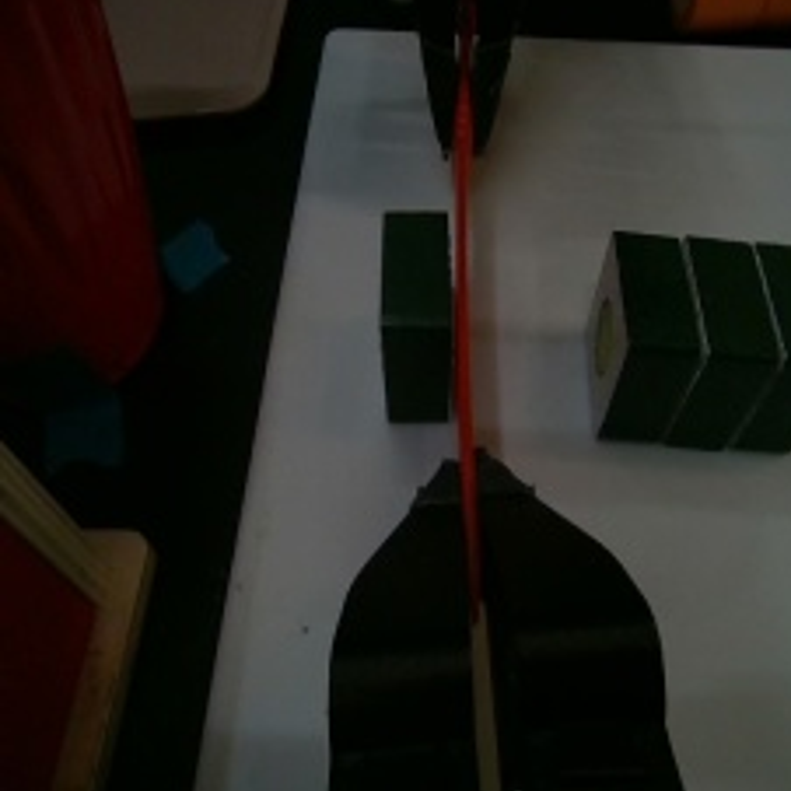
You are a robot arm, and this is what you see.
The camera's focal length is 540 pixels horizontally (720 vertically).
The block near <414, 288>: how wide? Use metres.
0.019 metres
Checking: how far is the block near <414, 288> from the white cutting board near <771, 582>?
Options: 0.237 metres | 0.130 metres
0.130 metres
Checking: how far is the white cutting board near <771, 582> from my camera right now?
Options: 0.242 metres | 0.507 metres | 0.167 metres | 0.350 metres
0.167 metres
